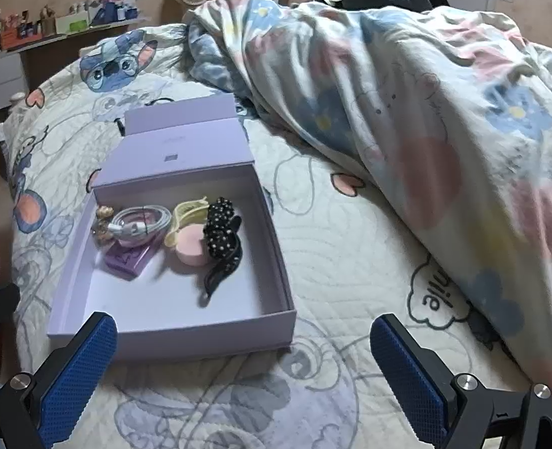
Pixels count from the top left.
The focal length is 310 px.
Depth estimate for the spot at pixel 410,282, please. 34.6cm
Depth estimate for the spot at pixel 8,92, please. 94.8cm
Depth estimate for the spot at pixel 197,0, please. 145.3cm
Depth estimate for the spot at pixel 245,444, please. 21.0cm
